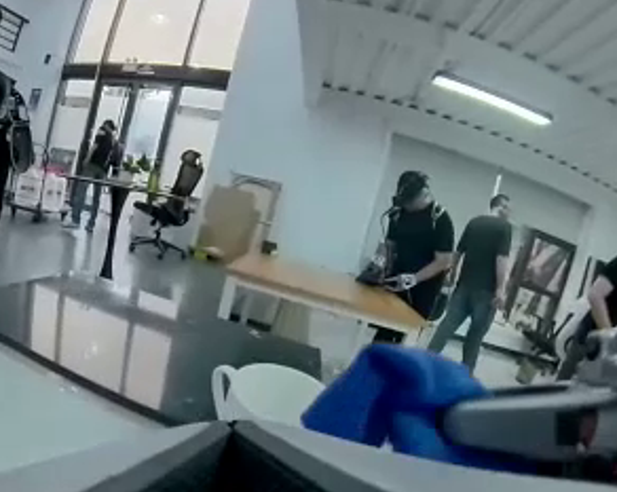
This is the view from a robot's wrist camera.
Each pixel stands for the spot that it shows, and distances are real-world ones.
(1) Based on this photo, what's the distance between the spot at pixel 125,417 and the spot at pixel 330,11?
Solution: 3227 mm
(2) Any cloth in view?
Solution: yep
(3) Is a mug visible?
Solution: yep
